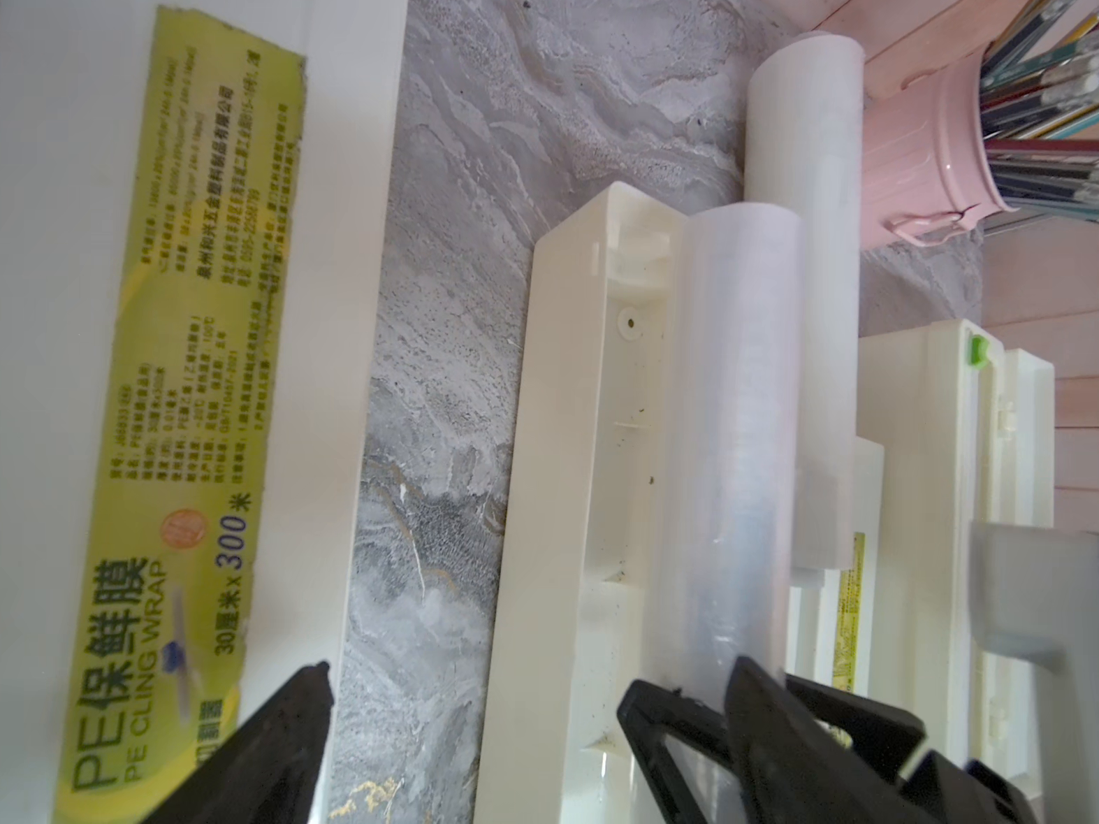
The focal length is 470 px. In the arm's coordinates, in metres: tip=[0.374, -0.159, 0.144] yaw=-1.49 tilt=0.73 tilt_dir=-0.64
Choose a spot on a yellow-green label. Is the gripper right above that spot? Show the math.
Yellow-green label: at (168, 586)
Spot straight below the gripper: (376, 554)
Error right in the picture ≈ -0.063 m
Error up in the picture ≈ 0.017 m (as if seen from straight overhead; perspective puts the point's pixel below the landing spot)
Picture right, in the arm's axes = (cos(yaw), sin(yaw)) = (cos(-1.49), sin(-1.49)) = (0.081, -0.997)
Picture up, in the arm's axes = (-sin(yaw), cos(yaw)) = (0.997, 0.081)
Move = error right × picture right + error up × picture up = -0.063 × (0.081, -0.997) + 0.017 × (0.997, 0.081) = (0.012, 0.064) m
Target = tip + move = (0.374, -0.159) + (0.012, 0.064) = (0.386, -0.095) m
Distance to move = √(0.012² + 0.064²) = 0.065 m
Lined up (within 0.02 m)? 0.065 ≥ 0.02, so no
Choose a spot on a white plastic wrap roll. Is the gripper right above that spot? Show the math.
White plastic wrap roll: at (805, 88)
Spot straight below the gripper: (376, 554)
Error right in the picture ≈ 0.240 m
Error up in the picture ≈ 0.248 m
Picture right, in the arm's axes = (cos(yaw), sin(yaw)) = (cos(-1.49), sin(-1.49)) = (0.081, -0.997)
Picture up, in the arm's axes = (-sin(yaw), cos(yaw)) = (0.997, 0.081)
Move = error right × picture right + error up × picture up = 0.240 × (0.081, -0.997) + 0.248 × (0.997, 0.081) = (0.267, -0.219) m
Target = tip + move = (0.374, -0.159) + (0.267, -0.219) = (0.641, -0.378) m
Distance to move = √(0.267² + (-0.219)²) = 0.345 m
Lined up (within 0.02 m)? 0.345 ≥ 0.02, so no
